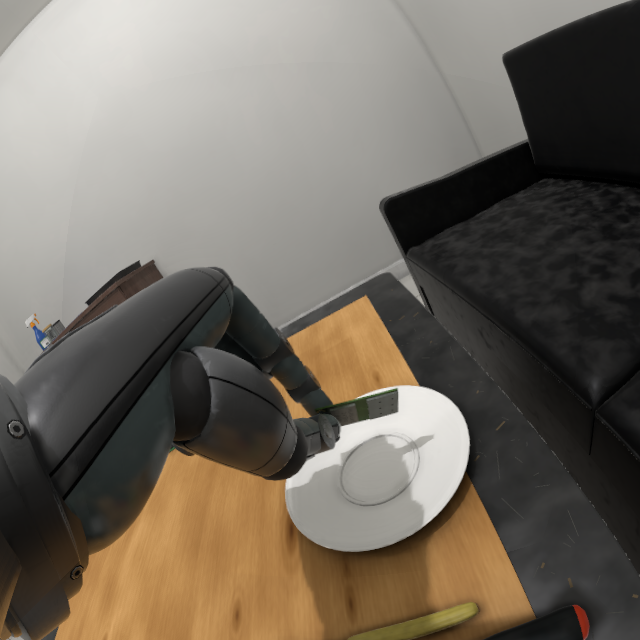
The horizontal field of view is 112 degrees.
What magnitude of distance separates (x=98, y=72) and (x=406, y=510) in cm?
224.2

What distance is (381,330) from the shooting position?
1.357 feet

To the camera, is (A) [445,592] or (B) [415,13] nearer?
(A) [445,592]

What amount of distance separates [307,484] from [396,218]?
910 mm

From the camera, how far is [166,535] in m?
0.273

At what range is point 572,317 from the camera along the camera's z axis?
39.7cm

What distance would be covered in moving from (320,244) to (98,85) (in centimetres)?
162.9

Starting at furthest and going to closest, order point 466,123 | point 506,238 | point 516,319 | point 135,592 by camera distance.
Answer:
point 466,123
point 506,238
point 516,319
point 135,592

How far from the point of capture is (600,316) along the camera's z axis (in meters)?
0.361

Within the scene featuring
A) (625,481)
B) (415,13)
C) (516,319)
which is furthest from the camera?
(415,13)

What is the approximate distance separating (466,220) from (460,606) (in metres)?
1.062

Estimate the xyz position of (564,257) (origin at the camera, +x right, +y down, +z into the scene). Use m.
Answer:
(0.485, -0.124, 0.517)

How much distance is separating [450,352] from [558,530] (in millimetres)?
204

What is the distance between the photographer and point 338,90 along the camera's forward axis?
1.379 meters

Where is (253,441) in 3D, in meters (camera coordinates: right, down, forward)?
(-0.020, 0.037, 0.095)

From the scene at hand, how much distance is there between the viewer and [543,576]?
0.106 metres

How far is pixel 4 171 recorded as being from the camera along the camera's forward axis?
4.235ft

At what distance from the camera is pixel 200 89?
1.317 metres

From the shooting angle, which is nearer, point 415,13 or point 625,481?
point 625,481

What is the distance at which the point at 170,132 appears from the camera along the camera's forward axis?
1394mm

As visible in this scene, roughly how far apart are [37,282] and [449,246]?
2.387m

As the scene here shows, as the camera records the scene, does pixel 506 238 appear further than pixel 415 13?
No

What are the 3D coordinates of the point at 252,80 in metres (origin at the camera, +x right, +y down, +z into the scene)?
(-0.341, -1.209, 1.327)
